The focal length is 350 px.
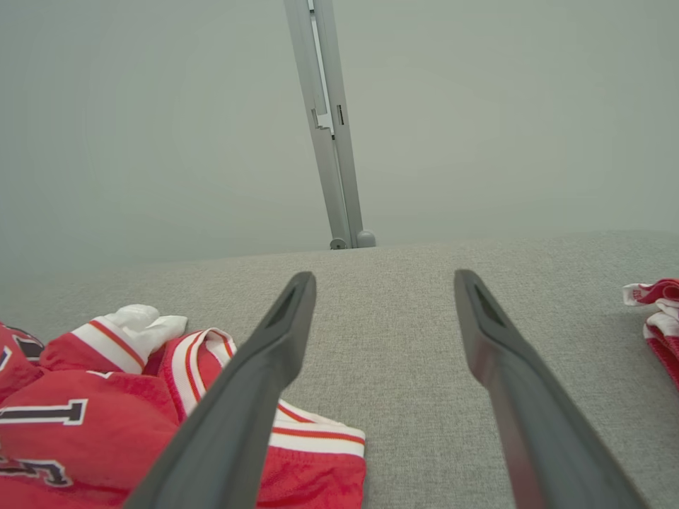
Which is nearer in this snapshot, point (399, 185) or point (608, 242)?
point (608, 242)

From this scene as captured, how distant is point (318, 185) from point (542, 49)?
1.497 feet

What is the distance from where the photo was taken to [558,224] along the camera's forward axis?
2.221 ft

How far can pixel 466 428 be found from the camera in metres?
0.207

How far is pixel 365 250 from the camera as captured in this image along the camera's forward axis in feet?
1.421

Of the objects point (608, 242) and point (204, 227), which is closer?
point (608, 242)

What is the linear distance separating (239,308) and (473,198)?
518mm

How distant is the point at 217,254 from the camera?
0.824 meters

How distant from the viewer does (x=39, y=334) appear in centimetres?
37.3

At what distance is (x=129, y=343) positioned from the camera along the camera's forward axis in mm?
242

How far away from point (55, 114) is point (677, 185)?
48.08 inches

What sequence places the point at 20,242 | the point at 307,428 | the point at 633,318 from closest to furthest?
the point at 307,428, the point at 633,318, the point at 20,242

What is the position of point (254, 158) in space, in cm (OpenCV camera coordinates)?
(-16.5, -18.7, 69.9)

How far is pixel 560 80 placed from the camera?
554 mm

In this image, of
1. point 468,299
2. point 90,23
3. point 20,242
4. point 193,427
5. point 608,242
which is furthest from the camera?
point 20,242

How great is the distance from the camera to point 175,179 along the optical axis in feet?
2.451

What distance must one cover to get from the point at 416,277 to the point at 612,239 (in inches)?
9.59

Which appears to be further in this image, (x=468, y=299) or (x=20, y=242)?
(x=20, y=242)

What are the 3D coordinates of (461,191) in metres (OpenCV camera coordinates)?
(0.243, -0.124, 0.678)

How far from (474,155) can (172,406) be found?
616mm

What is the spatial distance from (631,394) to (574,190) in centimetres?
55.4

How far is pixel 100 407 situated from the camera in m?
0.189

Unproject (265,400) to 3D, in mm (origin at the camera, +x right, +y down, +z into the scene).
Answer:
(-15, 30, 72)
